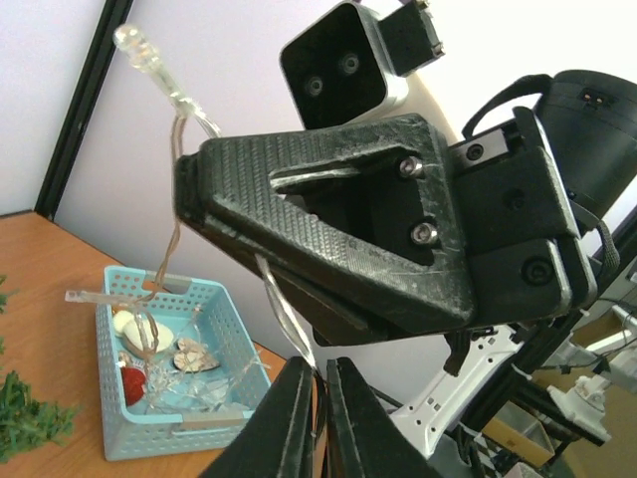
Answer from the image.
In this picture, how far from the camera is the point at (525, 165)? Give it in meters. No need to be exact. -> 0.12 meters
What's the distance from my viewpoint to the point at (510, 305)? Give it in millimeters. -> 104 millimeters
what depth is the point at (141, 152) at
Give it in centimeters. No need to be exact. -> 79 centimeters
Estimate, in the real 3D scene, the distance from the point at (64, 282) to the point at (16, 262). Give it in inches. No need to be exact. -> 3 inches
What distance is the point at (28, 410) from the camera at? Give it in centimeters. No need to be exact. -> 20 centimeters
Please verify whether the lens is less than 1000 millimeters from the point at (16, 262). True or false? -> true
